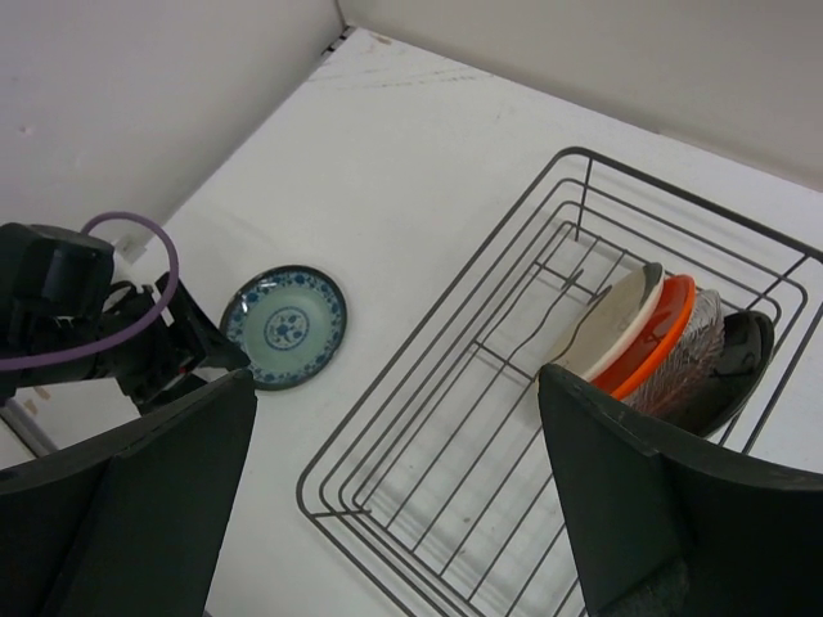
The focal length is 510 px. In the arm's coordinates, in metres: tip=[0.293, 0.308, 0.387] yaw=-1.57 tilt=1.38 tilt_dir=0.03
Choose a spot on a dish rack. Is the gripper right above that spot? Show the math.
Dish rack: at (430, 487)
Where the gripper would land: (473, 520)
Gap right in the picture ≈ -0.038 m
Gap up in the picture ≈ 0.029 m
Picture right, in the arm's axes = (cos(yaw), sin(yaw)) = (cos(-1.57), sin(-1.57)) = (0.001, -1.000)
Picture up, in the arm's axes = (-sin(yaw), cos(yaw)) = (1.000, 0.001)
Move = gap right × picture right + gap up × picture up = -0.038 × (0.001, -1.000) + 0.029 × (1.000, 0.001) = (0.029, 0.038) m
New position = tip + move = (0.293, 0.308) + (0.029, 0.038) = (0.322, 0.346) m
Distance to move = √(0.029² + 0.038²) = 0.048 m
Lined up (within 0.02 m)? 0.048 ≥ 0.02, so no
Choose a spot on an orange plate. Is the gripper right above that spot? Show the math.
Orange plate: at (664, 328)
Where the gripper would land: (473, 520)
Gap right in the picture ≈ 0.154 m
Gap up in the picture ≈ 0.110 m
Picture right, in the arm's axes = (cos(yaw), sin(yaw)) = (cos(-1.57), sin(-1.57)) = (0.001, -1.000)
Picture up, in the arm's axes = (-sin(yaw), cos(yaw)) = (1.000, 0.001)
Move = gap right × picture right + gap up × picture up = 0.154 × (0.001, -1.000) + 0.110 × (1.000, 0.001) = (0.110, -0.154) m
New position = tip + move = (0.293, 0.308) + (0.110, -0.154) = (0.403, 0.154) m
Distance to move = √(0.110² + (-0.154)²) = 0.189 m
Lined up (within 0.02 m)? 0.189 ≥ 0.02, so no
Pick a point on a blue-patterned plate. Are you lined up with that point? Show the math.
Blue-patterned plate: at (284, 318)
Where the gripper would land: (473, 520)
Gap right in the picture ≈ -0.198 m
Gap up in the picture ≈ 0.215 m
Picture right, in the arm's axes = (cos(yaw), sin(yaw)) = (cos(-1.57), sin(-1.57)) = (0.001, -1.000)
Picture up, in the arm's axes = (-sin(yaw), cos(yaw)) = (1.000, 0.001)
Move = gap right × picture right + gap up × picture up = -0.198 × (0.001, -1.000) + 0.215 × (1.000, 0.001) = (0.215, 0.198) m
New position = tip + move = (0.293, 0.308) + (0.215, 0.198) = (0.508, 0.506) m
Distance to move = √(0.215² + 0.198²) = 0.292 m
Lined up (within 0.02 m)? 0.292 ≥ 0.02, so no
